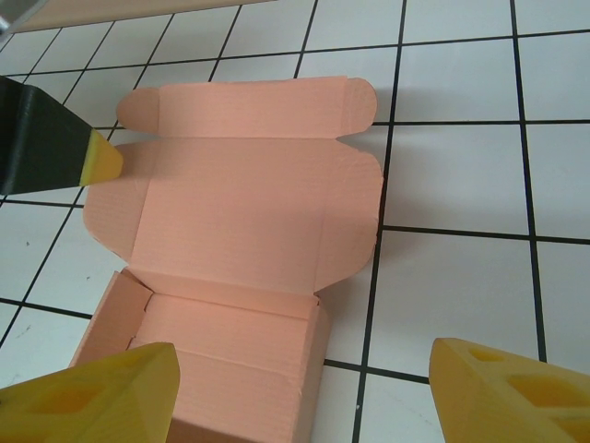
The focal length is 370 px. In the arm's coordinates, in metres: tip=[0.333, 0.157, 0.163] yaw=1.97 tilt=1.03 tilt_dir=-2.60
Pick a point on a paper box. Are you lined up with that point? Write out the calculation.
Paper box: pixel (244, 211)
Going straight down, the gripper lands at: (361, 409)
Gap right in the image: about -0.059 m
Gap up in the image: about 0.116 m
Image right, in the arm's axes = (cos(yaw), sin(yaw)) = (cos(1.97), sin(1.97)) = (-0.389, 0.921)
Image up, in the arm's axes = (-sin(yaw), cos(yaw)) = (-0.921, -0.389)
Move = gap right * image right + gap up * image up = -0.059 * (-0.389, 0.921) + 0.116 * (-0.921, -0.389) = (-0.084, -0.099) m
Target = tip + move = (0.333, 0.157) + (-0.084, -0.099) = (0.249, 0.058) m
Distance to move = sqrt((-0.084)^2 + (-0.099)^2) = 0.130 m
Lined up (within 0.02 m)? 0.130 >= 0.02, so no
